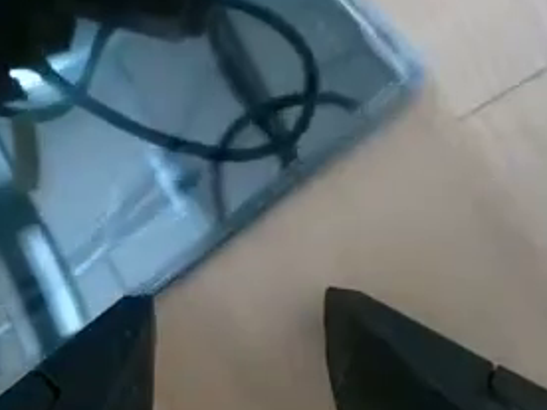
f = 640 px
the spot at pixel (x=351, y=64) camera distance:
12 centimeters
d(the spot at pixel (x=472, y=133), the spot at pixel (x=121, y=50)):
7 centimeters
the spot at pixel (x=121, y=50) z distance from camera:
12 centimeters
